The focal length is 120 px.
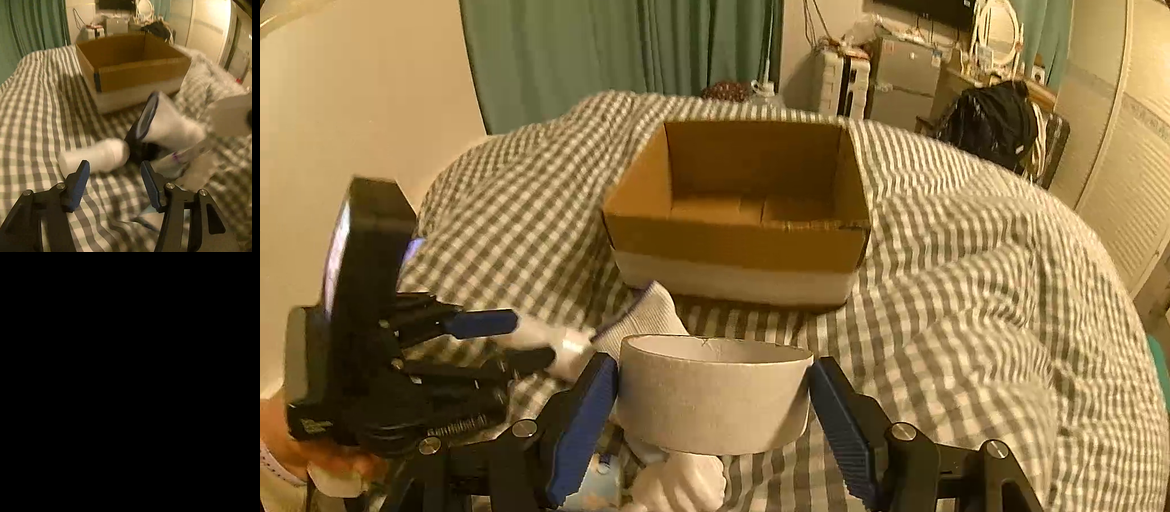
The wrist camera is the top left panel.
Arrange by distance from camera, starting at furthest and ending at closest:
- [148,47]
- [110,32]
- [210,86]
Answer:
[110,32] > [148,47] > [210,86]

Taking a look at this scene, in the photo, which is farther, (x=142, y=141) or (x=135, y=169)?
(x=135, y=169)

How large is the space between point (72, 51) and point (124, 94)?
1.173 feet

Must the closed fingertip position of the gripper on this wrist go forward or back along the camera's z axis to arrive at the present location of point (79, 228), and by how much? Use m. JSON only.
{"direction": "back", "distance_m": 0.052}

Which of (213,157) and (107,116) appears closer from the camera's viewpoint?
(213,157)

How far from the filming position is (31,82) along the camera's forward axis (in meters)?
0.185

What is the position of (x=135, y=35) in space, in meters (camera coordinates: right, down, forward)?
(0.037, -0.272, 0.282)

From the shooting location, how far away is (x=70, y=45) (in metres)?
0.403

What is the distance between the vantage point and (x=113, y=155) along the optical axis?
0.476 feet

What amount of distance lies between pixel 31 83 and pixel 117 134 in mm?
215

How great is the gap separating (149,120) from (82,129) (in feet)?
0.390

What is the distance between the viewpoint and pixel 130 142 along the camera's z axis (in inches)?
7.19

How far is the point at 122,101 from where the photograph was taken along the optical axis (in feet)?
0.696

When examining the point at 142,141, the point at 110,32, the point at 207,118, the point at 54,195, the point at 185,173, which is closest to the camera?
the point at 54,195

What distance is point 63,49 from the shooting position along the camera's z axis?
0.368 meters

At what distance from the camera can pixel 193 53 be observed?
1.238 feet

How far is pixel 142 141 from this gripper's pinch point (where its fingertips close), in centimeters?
4.3

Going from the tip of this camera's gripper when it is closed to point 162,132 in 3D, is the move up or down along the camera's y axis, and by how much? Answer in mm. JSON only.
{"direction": "up", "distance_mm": 35}

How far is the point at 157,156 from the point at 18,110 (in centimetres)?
23.2

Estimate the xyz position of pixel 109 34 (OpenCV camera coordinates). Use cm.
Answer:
(-22.0, -149.8, 150.4)

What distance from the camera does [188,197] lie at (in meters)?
0.064

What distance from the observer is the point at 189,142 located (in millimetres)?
151

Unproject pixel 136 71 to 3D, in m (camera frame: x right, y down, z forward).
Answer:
(0.018, -0.083, 0.171)

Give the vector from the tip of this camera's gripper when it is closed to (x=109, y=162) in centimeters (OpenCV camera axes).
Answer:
(-0.8, 0.3, 1.5)

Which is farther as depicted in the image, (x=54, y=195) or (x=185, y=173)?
(x=185, y=173)

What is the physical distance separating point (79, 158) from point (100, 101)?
0.103 m

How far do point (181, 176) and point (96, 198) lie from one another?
0.451 feet
